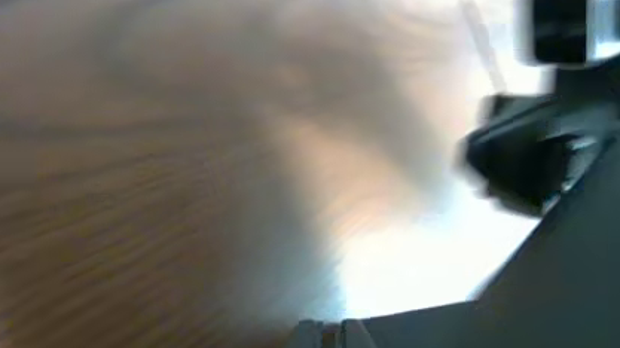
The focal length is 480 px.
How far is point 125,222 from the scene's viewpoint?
8.36 inches

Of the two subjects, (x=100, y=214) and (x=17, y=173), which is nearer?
(x=17, y=173)

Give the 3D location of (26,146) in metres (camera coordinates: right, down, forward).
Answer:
(-0.109, -0.011, 0.188)

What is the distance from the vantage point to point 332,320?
0.307 metres

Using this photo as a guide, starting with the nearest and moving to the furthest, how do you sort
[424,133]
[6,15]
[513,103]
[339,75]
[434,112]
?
[6,15]
[513,103]
[339,75]
[424,133]
[434,112]

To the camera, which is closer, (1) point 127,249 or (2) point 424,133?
(1) point 127,249

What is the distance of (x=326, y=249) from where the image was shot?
32.5 centimetres

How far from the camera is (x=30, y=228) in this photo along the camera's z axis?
18.0cm

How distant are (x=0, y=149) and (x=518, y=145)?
21.7 cm

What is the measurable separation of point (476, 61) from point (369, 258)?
62.0cm

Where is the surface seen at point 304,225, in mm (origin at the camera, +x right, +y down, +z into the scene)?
(-4, 33, 314)

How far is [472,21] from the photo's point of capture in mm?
902

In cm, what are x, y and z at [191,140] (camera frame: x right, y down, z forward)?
(-6.2, -1.8, 25.7)

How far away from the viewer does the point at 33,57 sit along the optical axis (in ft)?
0.659

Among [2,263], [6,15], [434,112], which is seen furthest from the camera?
[434,112]

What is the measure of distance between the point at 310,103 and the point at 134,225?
184 mm

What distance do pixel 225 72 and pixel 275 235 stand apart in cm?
10.4

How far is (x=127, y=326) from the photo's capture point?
0.198 meters

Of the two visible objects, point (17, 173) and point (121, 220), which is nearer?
point (17, 173)

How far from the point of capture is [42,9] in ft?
0.690

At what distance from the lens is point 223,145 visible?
27.6cm

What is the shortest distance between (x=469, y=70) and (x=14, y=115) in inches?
28.71
